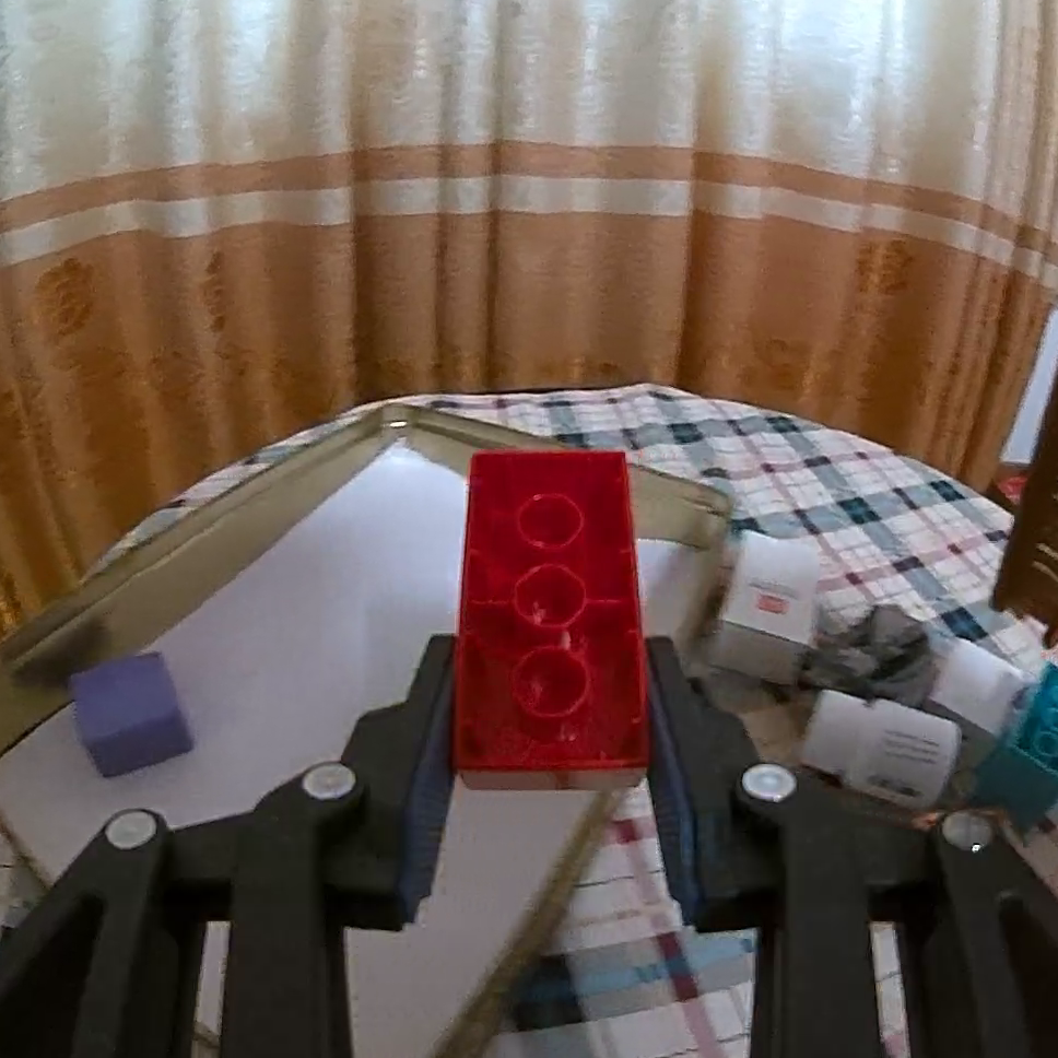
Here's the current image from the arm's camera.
If an object at the centre and the teal brick at (1044, 730) were listed from right to left, would the teal brick at (1044, 730) be listed before or after the centre object?
a. before
b. after
a. before
Does dragging the purple cube at (130, 713) leftward take it away from the middle of the image?
a. yes
b. no
a. yes
Sweeping your eyes across from the right edge, would the teal brick at (1044, 730) be seen before or after the midpoint?
a. before
b. after
a. before
Suppose a half-photo thumbnail must exclude the purple cube at (130, 713). Which half, left or right, should it show?
a. left
b. right
b. right
